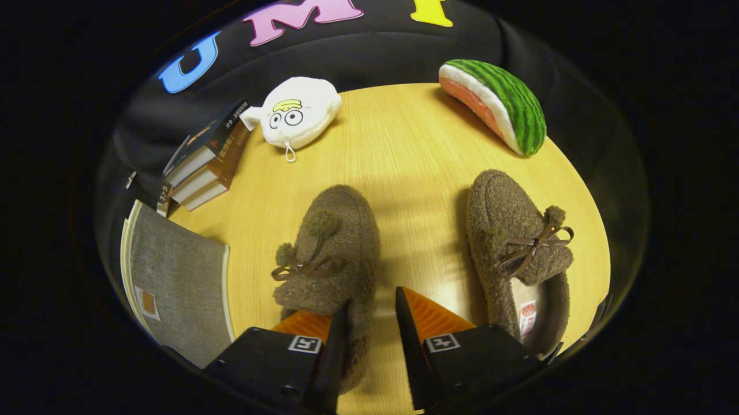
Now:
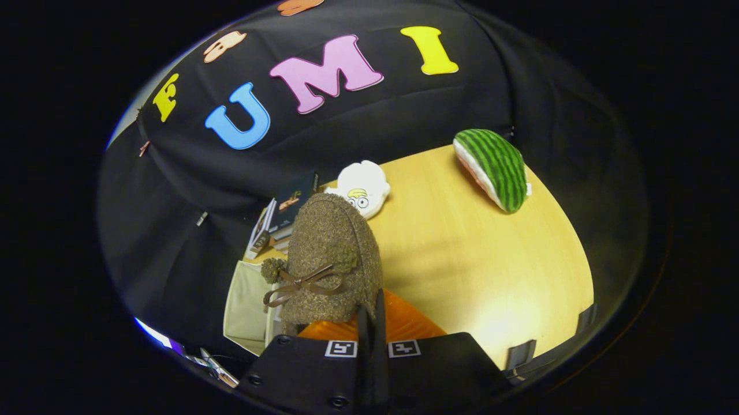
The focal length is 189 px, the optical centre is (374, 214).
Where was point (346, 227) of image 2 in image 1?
moved
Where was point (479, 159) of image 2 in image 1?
[485, 79]
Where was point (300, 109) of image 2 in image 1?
[253, 42]
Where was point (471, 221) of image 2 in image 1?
[472, 157]
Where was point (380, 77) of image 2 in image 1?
[359, 13]
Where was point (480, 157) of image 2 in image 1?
[485, 77]
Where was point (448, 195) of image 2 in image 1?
[430, 123]
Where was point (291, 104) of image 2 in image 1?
[246, 38]
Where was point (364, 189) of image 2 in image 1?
[299, 100]
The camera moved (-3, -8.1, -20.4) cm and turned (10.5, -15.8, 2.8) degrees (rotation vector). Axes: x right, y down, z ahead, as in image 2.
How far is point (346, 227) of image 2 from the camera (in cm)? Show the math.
Match in image 1: it moved, so can't triangulate
Estimated depth ≈ 14.8 cm
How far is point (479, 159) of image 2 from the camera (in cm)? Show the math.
Match in image 1: (485, 79)
Lens distortion: too large to triangulate
Estimated depth ≈ 37.4 cm
